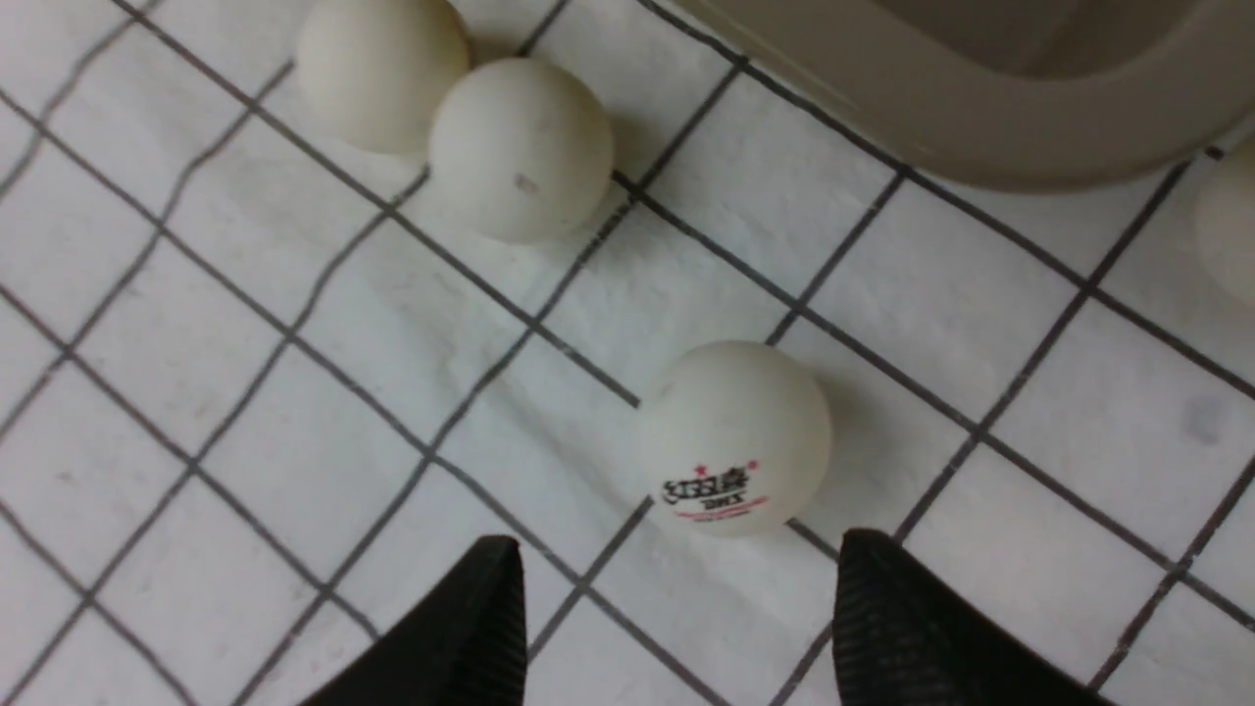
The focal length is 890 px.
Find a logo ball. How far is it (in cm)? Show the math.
Location: (733, 437)
Edges: (633, 439), (832, 439)
Size in pixels = 832 - 633 = 199 px
Physical size: about 3.9 cm
Distance = focal length * physical size / size in pixels = 890 * 3.9 / 199 = 17.4 cm
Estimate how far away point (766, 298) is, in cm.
20.7
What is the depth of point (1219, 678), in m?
0.181
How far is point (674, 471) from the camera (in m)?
0.168
